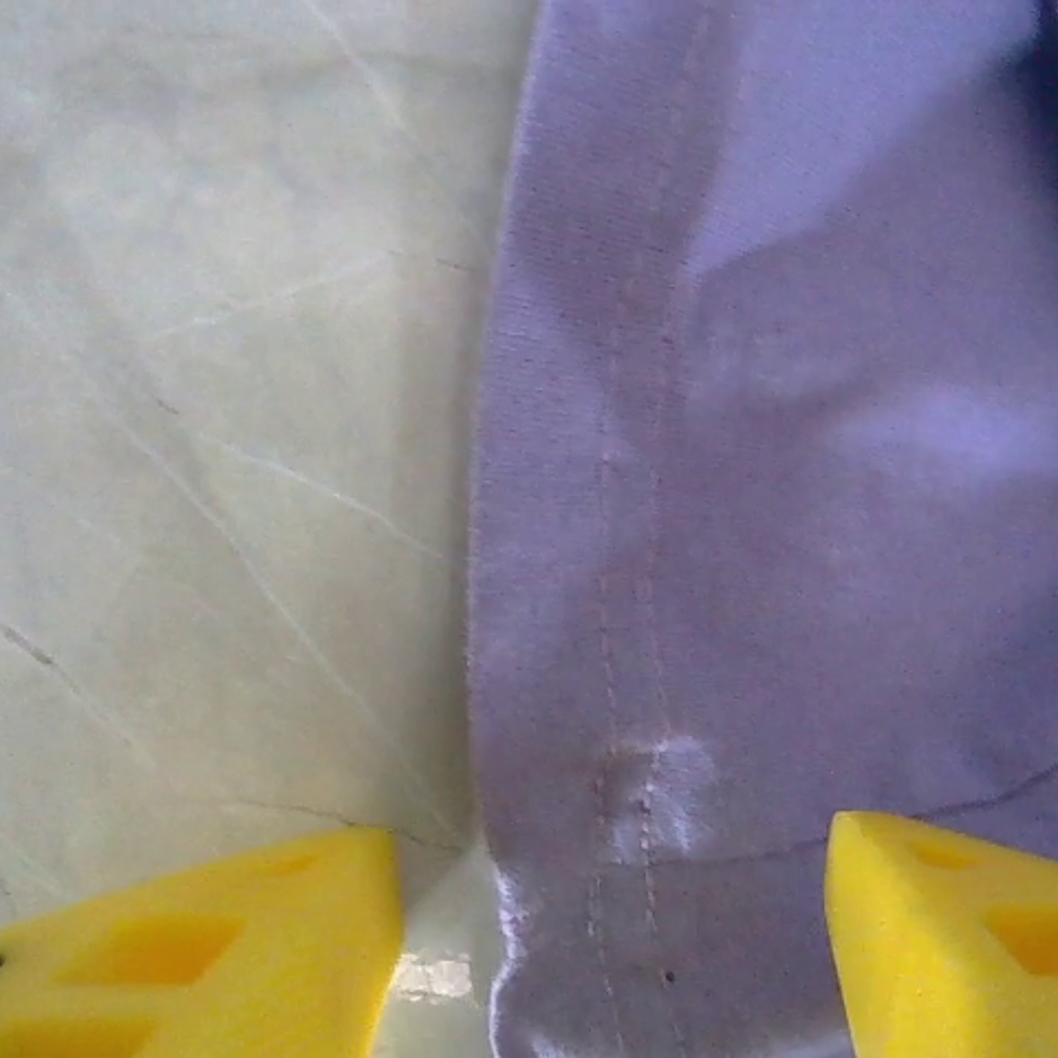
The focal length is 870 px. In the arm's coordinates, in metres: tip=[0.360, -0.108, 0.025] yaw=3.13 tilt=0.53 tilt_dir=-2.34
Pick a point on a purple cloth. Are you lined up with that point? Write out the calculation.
Purple cloth: at (873, 501)
Going straight down, the gripper lands at: (585, 834)
Error right in the picture ≈ 0.036 m
Error up in the picture ≈ 0.037 m
Picture right, in the arm's axes = (cos(yaw), sin(yaw)) = (cos(3.13), sin(3.13)) = (-1.000, 0.012)
Picture up, in the arm's axes = (-sin(yaw), cos(yaw)) = (-0.012, -1.000)
Move = error right * picture right + error up * picture up = 0.036 * (-1.000, 0.012) + 0.037 * (-0.012, -1.000) = (-0.036, -0.037) m
Goal = tip + move = (0.360, -0.108) + (-0.036, -0.037) = (0.324, -0.145) m
Distance to move = sqrt((-0.036)^2 + (-0.037)^2) = 0.052 m
Lined up (within 0.02 m)? 0.052 >= 0.02, so no
